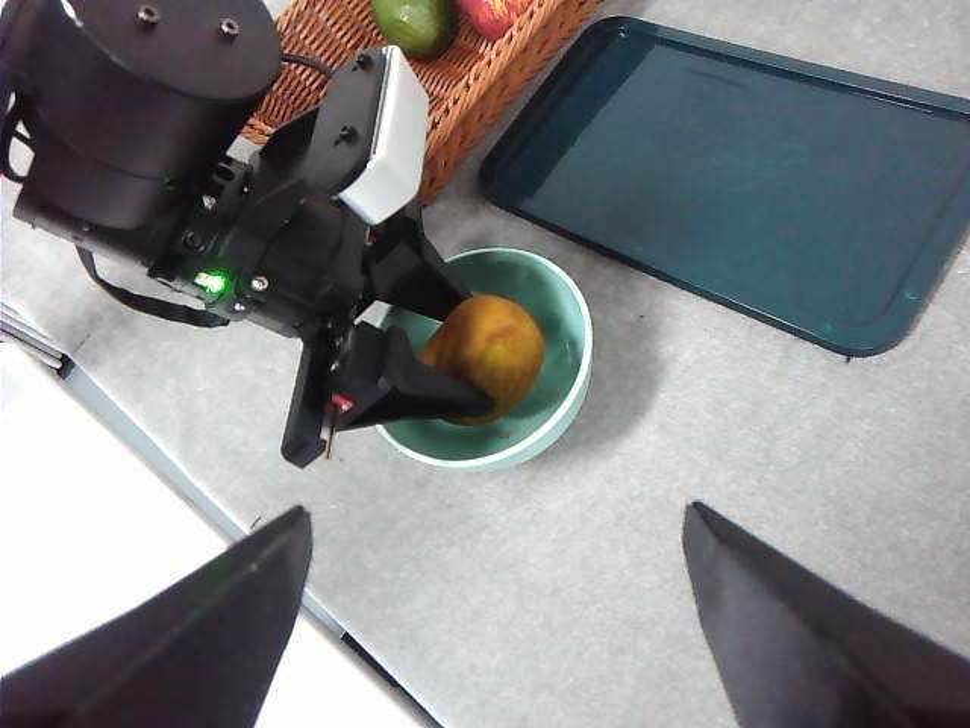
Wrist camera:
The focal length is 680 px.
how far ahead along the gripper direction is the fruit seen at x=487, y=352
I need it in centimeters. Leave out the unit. 19.0
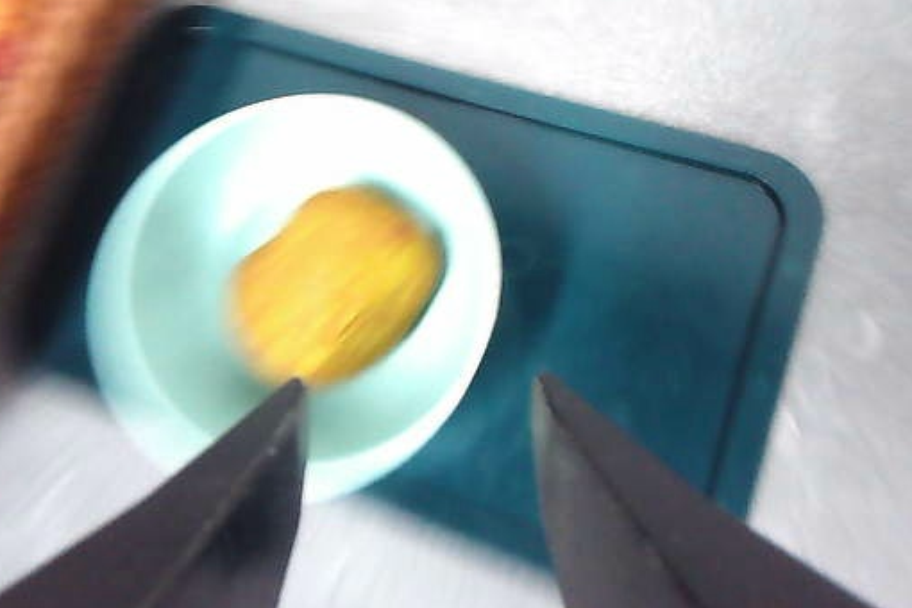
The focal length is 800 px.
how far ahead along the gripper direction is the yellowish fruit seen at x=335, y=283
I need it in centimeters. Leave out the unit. 12.1
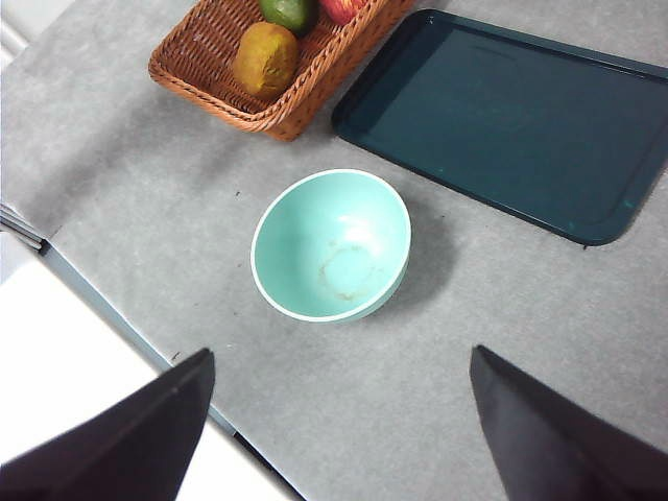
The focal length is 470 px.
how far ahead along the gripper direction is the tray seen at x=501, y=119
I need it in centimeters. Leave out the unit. 30.4
